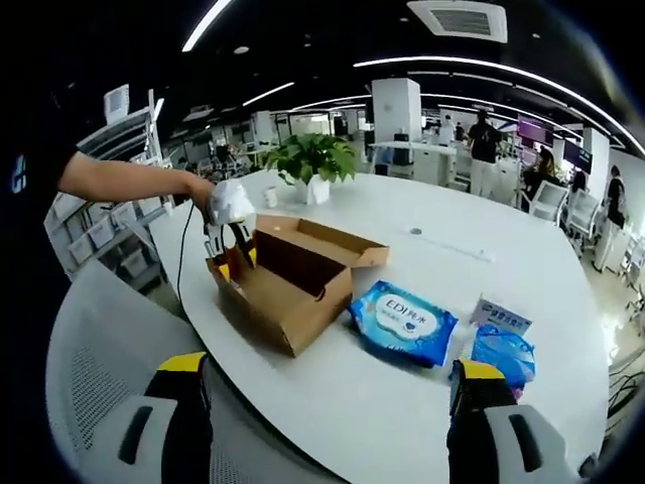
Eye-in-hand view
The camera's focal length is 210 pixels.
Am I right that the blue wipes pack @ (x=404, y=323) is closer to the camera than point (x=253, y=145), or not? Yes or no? Yes.
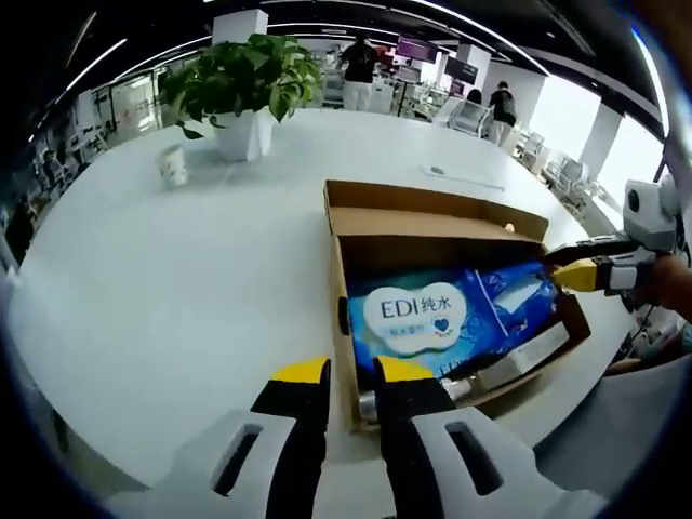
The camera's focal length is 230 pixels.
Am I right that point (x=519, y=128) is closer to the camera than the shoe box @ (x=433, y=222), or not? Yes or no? No.
